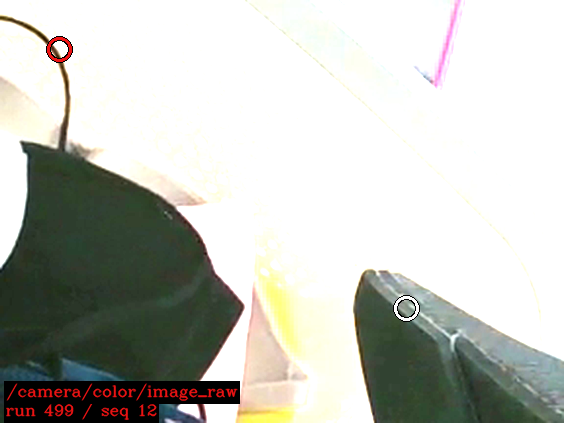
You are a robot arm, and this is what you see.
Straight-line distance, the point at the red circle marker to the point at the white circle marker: 298 millimetres.
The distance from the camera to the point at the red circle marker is 373 millimetres.
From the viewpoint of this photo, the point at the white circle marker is 111 millimetres away.
